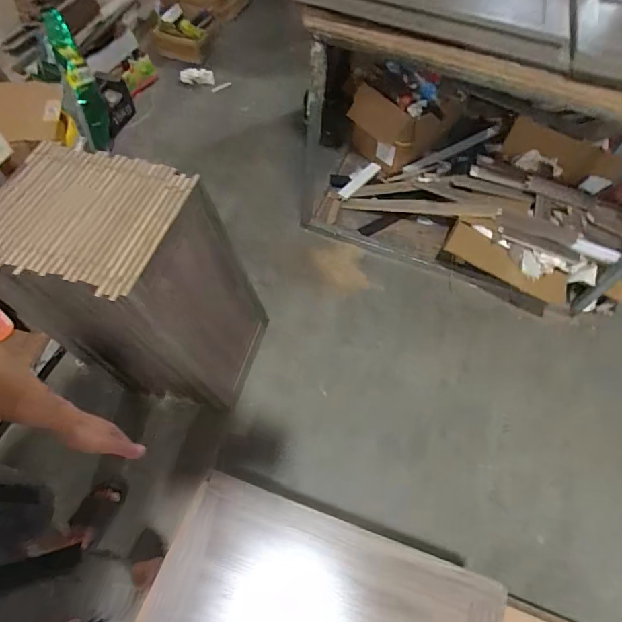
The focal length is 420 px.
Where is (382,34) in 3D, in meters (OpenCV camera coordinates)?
(0.183, -0.704, 1.103)

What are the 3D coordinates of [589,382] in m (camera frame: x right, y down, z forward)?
(1.057, 0.274, 1.563)

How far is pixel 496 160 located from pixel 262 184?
1.071m

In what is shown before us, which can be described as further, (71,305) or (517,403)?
(517,403)

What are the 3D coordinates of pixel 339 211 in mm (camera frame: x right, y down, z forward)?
(134, -467, 2001)

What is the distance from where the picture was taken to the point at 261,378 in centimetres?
152.2

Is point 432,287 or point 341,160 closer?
point 432,287

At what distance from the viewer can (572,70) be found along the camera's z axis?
101.4 cm

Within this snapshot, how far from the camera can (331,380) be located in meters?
1.559

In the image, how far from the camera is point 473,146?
2303 mm

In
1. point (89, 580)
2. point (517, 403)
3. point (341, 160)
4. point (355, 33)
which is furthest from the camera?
point (341, 160)

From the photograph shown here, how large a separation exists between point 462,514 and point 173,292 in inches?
44.13

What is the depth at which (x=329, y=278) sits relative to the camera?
178.0cm

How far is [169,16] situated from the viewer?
2.152 metres

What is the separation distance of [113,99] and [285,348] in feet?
4.363

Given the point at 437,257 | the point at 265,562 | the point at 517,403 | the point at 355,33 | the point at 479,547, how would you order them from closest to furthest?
the point at 265,562 → the point at 355,33 → the point at 479,547 → the point at 517,403 → the point at 437,257

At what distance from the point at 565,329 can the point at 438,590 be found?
1.264 metres

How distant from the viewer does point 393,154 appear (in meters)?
2.052

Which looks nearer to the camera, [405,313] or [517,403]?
[517,403]

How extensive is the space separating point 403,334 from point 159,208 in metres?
1.040

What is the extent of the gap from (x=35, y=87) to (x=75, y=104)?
28.4 cm

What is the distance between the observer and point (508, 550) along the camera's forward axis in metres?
1.260

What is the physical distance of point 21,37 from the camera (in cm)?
162.2
